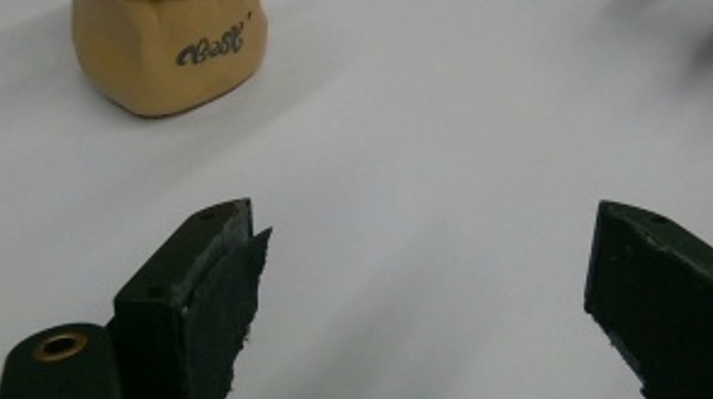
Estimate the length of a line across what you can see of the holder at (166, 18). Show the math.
Physical span: about 7.7 cm
Edges: (72, 20), (262, 8)
Span in pixels = sqrt((262 - 72)^2 + (20 - 8)^2) = 190 px
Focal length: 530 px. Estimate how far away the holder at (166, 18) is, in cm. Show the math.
Distance from the camera = focal length * physical span / span in pixels = 530 * 7.7 / 190 = 21.5 cm
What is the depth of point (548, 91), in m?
0.30
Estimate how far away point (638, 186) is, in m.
0.27
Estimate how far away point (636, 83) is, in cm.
31.7
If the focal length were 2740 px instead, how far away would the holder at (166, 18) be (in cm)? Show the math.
Distance from the camera = focal length * physical span / span in pixels = 2740 * 7.7 / 190 = 111.0 cm
